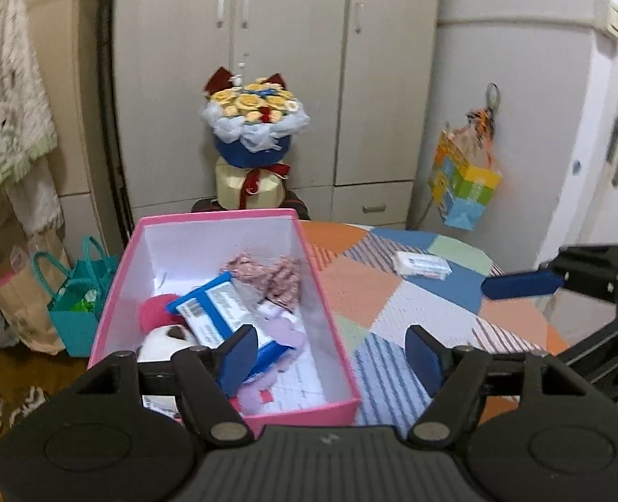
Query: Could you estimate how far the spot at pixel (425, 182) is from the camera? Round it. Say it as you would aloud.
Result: one hundred twenty-seven centimetres
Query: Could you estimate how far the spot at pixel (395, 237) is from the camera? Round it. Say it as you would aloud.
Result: sixty-four centimetres
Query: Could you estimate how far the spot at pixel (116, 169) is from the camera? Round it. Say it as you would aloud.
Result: one hundred centimetres
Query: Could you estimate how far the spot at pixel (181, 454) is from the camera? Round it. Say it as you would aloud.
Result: five centimetres
